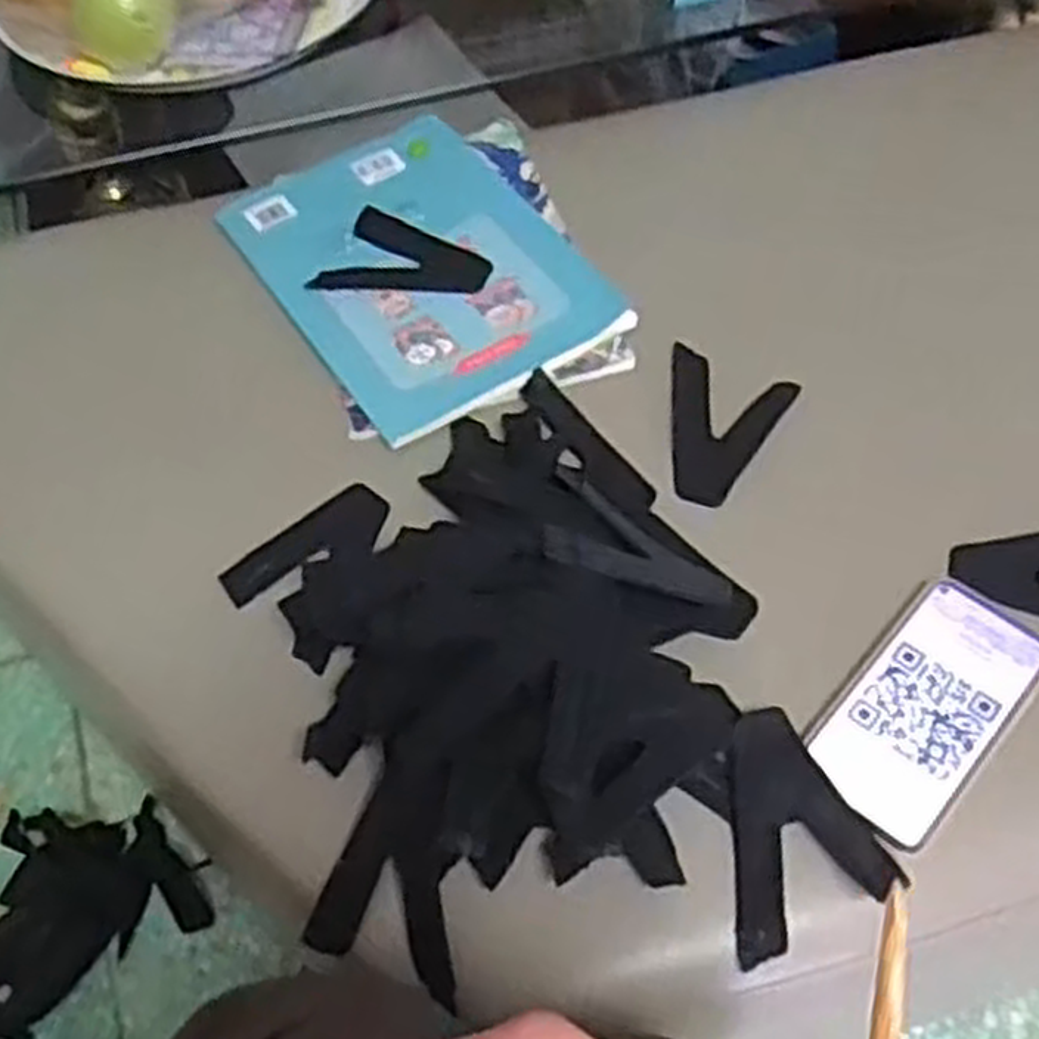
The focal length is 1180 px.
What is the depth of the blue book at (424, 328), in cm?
79.2
